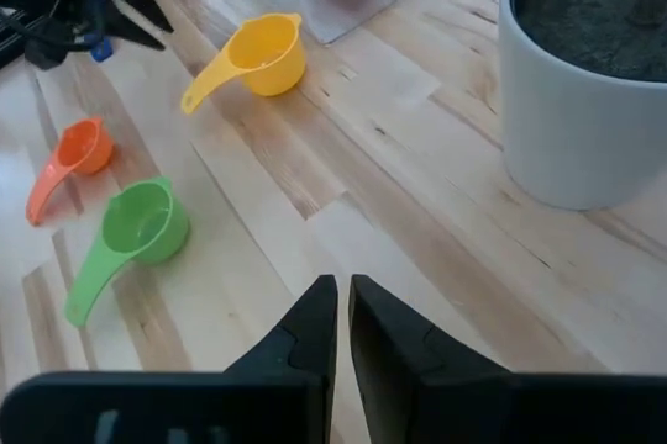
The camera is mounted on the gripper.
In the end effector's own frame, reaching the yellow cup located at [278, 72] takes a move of 3.8 cm to the left, 5.6 cm up and 31.7 cm forward.
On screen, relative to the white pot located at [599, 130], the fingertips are lower.
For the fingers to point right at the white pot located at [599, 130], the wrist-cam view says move up.
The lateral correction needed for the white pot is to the right.
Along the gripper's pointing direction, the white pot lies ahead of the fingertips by 10.2 cm.
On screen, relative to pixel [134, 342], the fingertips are higher.
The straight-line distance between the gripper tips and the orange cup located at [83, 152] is 42.1 cm.
